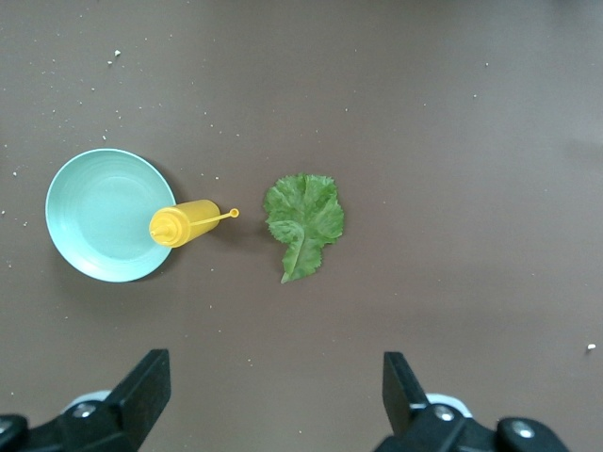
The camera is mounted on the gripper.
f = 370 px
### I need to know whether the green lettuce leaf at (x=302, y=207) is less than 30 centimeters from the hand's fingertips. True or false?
false

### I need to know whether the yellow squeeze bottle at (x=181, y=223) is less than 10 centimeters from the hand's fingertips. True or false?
false

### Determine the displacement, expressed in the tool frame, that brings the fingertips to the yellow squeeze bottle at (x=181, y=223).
left 12.3 centimeters, then up 3.6 centimeters, then forward 24.9 centimeters

